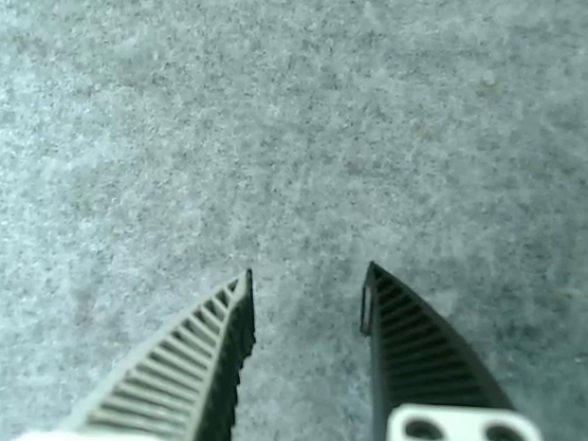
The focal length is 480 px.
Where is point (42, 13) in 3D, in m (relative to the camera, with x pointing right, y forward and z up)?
(-0.082, 0.158, 0.068)

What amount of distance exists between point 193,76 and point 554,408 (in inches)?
5.36

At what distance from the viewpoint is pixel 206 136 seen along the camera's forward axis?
144 millimetres

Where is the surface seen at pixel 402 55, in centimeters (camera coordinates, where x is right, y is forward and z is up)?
(3.2, 14.2, 4.9)

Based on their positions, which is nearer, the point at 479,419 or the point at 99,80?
the point at 479,419

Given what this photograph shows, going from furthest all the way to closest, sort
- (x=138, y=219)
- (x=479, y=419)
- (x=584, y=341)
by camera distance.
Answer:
(x=138, y=219) > (x=584, y=341) > (x=479, y=419)

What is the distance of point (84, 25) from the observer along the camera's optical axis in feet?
0.511

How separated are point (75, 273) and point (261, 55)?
8.5 cm

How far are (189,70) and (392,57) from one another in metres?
0.062

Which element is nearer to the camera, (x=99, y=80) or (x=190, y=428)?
(x=190, y=428)

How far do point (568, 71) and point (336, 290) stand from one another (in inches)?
3.60

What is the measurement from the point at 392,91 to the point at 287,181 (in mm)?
41

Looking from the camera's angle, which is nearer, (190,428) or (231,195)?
(190,428)

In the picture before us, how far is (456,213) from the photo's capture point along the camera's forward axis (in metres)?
0.132

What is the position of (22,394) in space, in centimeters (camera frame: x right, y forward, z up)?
(-7.5, 13.5, -4.8)

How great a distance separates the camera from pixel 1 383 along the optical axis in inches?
5.36

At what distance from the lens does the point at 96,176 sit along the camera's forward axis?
0.146m

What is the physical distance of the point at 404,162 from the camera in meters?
0.136

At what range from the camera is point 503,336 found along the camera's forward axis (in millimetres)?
124

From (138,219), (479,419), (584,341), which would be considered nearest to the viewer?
(479,419)

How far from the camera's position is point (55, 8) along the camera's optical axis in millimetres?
158

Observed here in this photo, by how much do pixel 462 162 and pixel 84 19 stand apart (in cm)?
12.7

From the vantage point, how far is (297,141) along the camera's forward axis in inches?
5.54
